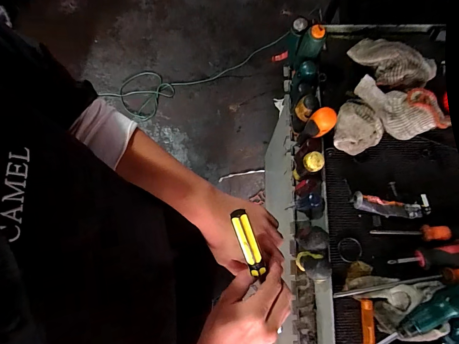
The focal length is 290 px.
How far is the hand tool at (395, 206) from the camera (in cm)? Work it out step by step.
Opposite edges: (349, 202), (429, 205)
Real span across the view ≈ 11.2 cm
Span in pixels = √((429 - 349)² + (205 - 202)²) = 80 px
Distance from the camera = focal length · real span / span in pixels = 290 · 11.2 / 80 = 40.6 cm
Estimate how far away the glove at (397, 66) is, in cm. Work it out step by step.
Opposite edges: (346, 53), (436, 75)
Real span across the view ≈ 12.9 cm
Span in pixels = √((436 - 346)² + (75 - 53)²) = 93 px
Distance from the camera = focal length · real span / span in pixels = 290 · 12.9 / 93 = 40.2 cm
